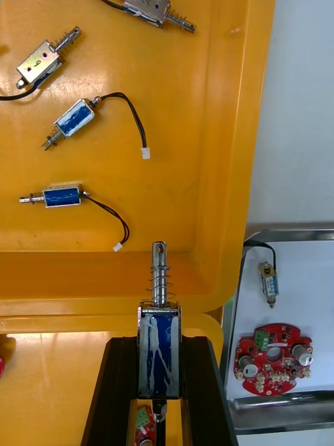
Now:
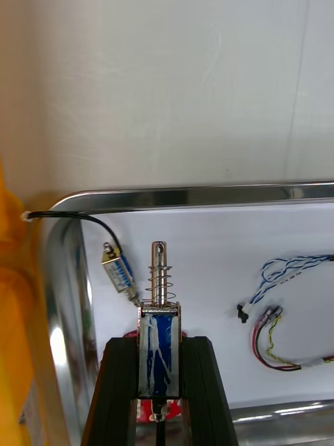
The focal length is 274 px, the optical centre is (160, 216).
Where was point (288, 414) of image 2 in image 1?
out of view
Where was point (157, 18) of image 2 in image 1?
[323, 111]
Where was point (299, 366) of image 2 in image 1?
out of view
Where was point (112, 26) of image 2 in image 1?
[292, 116]
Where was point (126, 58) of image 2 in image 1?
[297, 136]
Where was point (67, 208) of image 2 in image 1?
[256, 240]
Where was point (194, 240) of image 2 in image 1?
[319, 260]
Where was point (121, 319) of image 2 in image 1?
[256, 317]
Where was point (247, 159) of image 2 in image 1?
out of view
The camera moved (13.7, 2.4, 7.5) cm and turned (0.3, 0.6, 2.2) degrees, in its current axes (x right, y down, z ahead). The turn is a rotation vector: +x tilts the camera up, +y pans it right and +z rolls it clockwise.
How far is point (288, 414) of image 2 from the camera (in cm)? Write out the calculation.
Match in image 1: out of view, so can't triangulate
Depth by eye ≈ 26.9 cm
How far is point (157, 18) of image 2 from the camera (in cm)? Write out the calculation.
Match in image 1: (323, 111)
Lens distortion: small
Without the rotation = (323, 111) rotated by (-0.3, -0.6, -2.2) degrees = (315, 107)
Shift in x = 315 - 157 = 158 px
Pixels from centre = 315 - 160 = 155 px
Depth = (focal length · move right - pixels from centre · move ahead) / shift = (274 · 13.7 - 155 · 7.5) / 158 = (3753.8 - 1162.5) / 158 = 2591.3 / 158 = 16.4 cm
